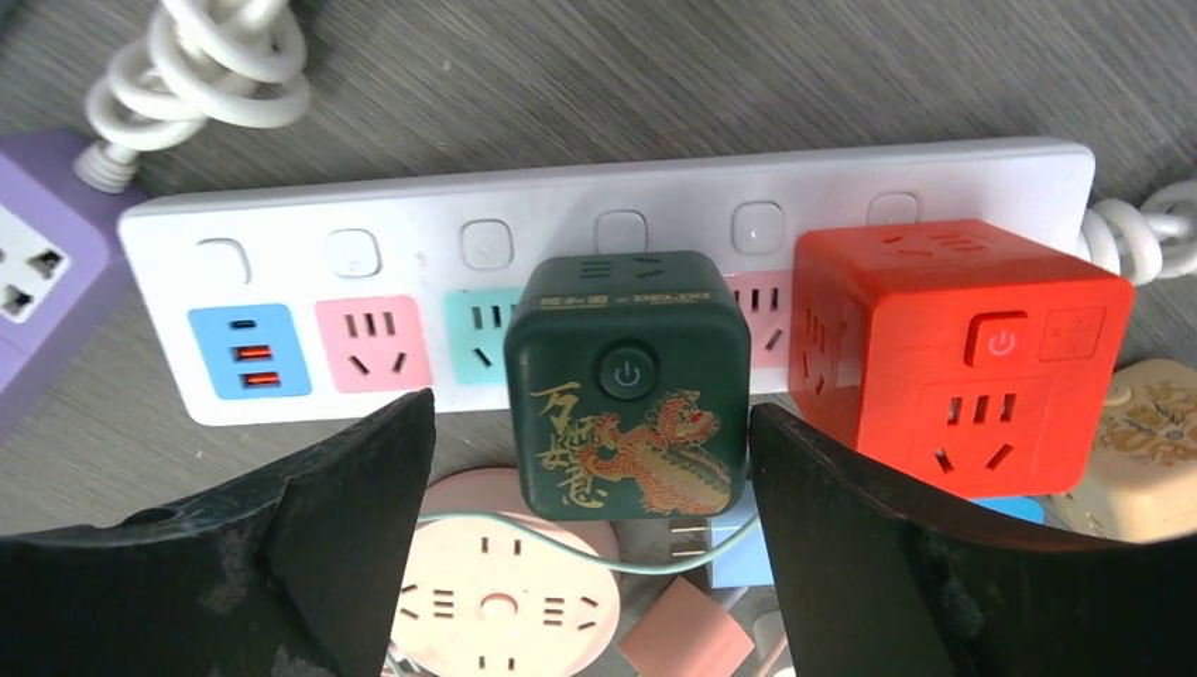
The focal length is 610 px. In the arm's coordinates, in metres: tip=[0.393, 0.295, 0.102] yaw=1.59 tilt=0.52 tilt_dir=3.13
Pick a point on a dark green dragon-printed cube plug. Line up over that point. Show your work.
Dark green dragon-printed cube plug: at (628, 381)
Spot straight below the gripper: (589, 409)
Offset right in the picture ≈ 0.009 m
Offset up in the picture ≈ 0.010 m
Picture right, in the arm's axes = (cos(yaw), sin(yaw)) = (cos(1.59), sin(1.59)) = (-0.019, 1.000)
Picture up, in the arm's axes = (-sin(yaw), cos(yaw)) = (-1.000, -0.019)
Move = offset right · picture right + offset up · picture up = 0.009 · (-0.019, 1.000) + 0.010 · (-1.000, -0.019) = (-0.010, 0.009) m
Target = tip + move = (0.393, 0.295) + (-0.010, 0.009) = (0.383, 0.304) m
Length of the move = √((-0.010)² + 0.009²) = 0.013 m
Already lined up (within 0.02 m)? 0.013 < 0.02, so yes
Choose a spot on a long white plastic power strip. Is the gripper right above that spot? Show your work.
Long white plastic power strip: at (847, 177)
Spot straight below the gripper: (589, 409)
Offset right in the picture ≈ 0.077 m
Offset up in the picture ≈ 0.051 m
Picture right, in the arm's axes = (cos(yaw), sin(yaw)) = (cos(1.59), sin(1.59)) = (-0.019, 1.000)
Picture up, in the arm's axes = (-sin(yaw), cos(yaw)) = (-1.000, -0.019)
Move = offset right · picture right + offset up · picture up = 0.077 · (-0.019, 1.000) + 0.051 · (-1.000, -0.019) = (-0.052, 0.076) m
Target = tip + move = (0.393, 0.295) + (-0.052, 0.076) = (0.341, 0.371) m
Length of the move = √((-0.052)² + 0.076²) = 0.092 m
Lined up (within 0.02 m)? 0.092 ≥ 0.02, so no
